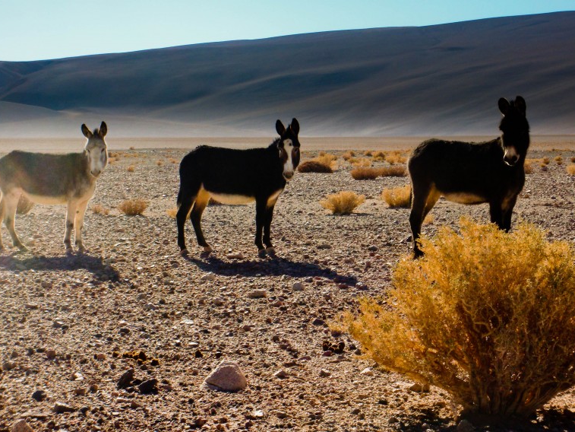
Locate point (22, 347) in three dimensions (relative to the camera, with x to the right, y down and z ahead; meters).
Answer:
(-2.24, 1.11, 6.17)

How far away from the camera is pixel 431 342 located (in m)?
4.57

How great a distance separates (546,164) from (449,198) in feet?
77.0

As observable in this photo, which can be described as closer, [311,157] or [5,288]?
[5,288]

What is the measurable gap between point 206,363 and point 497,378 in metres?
2.47

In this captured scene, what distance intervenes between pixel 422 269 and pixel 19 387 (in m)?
3.01

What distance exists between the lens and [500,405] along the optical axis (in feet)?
14.9

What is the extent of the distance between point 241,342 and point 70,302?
230 cm

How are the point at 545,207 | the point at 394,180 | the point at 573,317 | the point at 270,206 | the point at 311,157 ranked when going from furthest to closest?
the point at 311,157, the point at 394,180, the point at 545,207, the point at 270,206, the point at 573,317

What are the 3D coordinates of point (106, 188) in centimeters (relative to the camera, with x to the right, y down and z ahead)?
(-575, -88, 2322)

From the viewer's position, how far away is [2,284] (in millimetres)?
8615

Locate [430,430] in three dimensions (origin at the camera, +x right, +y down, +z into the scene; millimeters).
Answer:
(868, 1304, 4417)

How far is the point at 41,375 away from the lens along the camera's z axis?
18.1 ft

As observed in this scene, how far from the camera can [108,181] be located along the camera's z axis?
85.4 ft

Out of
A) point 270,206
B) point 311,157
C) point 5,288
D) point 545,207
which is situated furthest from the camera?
point 311,157

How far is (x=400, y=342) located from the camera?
15.1 feet

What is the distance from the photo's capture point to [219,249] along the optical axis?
36.8 feet

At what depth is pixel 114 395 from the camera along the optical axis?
520 cm

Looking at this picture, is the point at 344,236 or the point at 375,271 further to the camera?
the point at 344,236

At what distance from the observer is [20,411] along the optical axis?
489 cm

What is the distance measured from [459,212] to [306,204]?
3.89 meters

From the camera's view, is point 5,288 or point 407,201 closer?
point 5,288

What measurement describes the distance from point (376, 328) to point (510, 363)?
85 cm
